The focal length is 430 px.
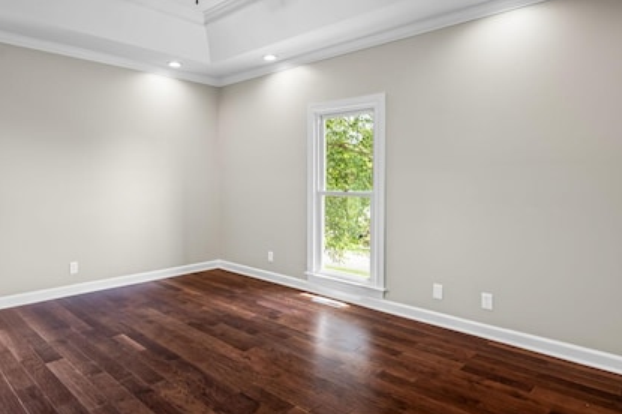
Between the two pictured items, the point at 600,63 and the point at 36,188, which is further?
the point at 36,188

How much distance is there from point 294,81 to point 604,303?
3.46 metres

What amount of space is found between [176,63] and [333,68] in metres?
1.91

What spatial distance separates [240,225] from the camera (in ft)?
18.4

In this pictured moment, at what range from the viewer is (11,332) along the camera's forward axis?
3320 mm

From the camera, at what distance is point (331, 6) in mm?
3679

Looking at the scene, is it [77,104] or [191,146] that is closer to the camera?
[77,104]

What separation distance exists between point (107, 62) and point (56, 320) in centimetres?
276

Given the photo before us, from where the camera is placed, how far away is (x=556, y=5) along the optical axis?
3.23 m

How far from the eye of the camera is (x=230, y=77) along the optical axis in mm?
5546

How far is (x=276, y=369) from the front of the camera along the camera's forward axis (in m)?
2.94

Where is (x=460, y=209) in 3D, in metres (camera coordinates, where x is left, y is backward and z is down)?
(-1.23, -3.77, 0.00)

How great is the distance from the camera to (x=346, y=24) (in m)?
3.85

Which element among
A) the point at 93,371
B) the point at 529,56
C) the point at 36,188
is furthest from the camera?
the point at 36,188

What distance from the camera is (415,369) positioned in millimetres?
3050

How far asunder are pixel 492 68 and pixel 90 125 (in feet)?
13.0

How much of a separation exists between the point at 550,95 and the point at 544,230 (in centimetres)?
98

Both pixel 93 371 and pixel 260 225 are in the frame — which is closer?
pixel 93 371

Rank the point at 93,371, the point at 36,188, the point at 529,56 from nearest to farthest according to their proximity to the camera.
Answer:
the point at 93,371, the point at 529,56, the point at 36,188

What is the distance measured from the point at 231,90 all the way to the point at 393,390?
421cm

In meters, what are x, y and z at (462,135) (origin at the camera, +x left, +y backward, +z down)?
(-1.24, -3.73, -0.61)

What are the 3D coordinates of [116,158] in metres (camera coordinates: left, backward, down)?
(2.25, -4.67, -0.56)

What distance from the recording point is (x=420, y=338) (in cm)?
362
